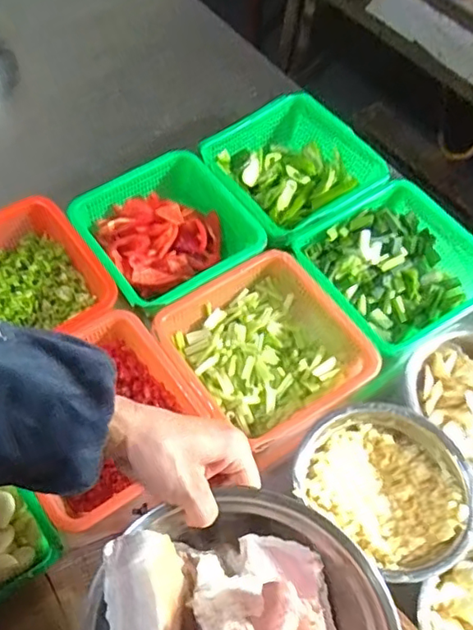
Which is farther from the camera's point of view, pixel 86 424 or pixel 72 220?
pixel 72 220

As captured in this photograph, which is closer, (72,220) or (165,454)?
(165,454)

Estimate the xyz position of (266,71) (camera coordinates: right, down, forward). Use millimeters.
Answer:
(34, -332, 842)

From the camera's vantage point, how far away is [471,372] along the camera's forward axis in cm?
60.9

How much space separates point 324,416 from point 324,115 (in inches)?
15.61

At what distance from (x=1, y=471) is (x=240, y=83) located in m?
0.672

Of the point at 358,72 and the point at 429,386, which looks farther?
the point at 358,72

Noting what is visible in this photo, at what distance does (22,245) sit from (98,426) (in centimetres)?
37.1

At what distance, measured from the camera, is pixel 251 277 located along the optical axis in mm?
630

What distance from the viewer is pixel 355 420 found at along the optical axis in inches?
22.29

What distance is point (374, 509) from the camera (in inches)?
21.28

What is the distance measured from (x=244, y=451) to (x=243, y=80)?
617 mm

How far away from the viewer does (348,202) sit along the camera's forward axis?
67.5cm

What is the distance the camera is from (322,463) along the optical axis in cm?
54.5

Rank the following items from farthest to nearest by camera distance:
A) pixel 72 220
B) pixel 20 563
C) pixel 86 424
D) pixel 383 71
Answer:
1. pixel 383 71
2. pixel 72 220
3. pixel 20 563
4. pixel 86 424

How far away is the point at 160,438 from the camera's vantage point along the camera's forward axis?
35.8cm

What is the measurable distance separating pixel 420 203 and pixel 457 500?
0.335m

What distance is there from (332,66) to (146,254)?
139.7 centimetres

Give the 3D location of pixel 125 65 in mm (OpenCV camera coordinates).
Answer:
(-174, -375, 886)

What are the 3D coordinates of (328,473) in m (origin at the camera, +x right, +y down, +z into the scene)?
(0.083, 0.150, 0.542)

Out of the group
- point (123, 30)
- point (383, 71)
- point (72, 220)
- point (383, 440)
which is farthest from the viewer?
point (383, 71)

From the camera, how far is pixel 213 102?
0.832 metres

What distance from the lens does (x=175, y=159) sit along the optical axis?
0.686m
